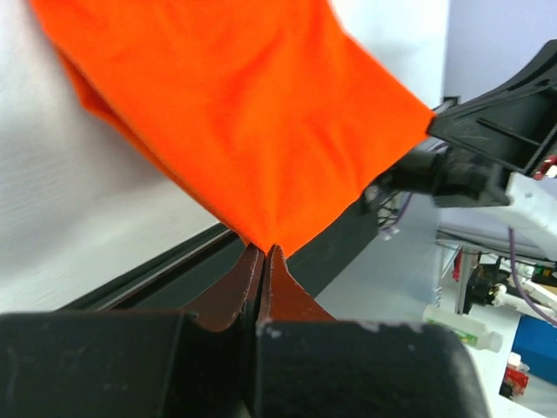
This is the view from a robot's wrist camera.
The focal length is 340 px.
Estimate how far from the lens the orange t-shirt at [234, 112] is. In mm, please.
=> ~211 mm.
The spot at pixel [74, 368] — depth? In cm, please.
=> ~3 cm.
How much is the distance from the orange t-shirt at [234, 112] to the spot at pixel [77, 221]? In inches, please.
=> ~4 in.
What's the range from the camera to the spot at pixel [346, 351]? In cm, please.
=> ~3 cm.
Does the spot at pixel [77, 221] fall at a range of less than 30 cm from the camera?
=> Yes.
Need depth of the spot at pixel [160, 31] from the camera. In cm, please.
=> ~19 cm.
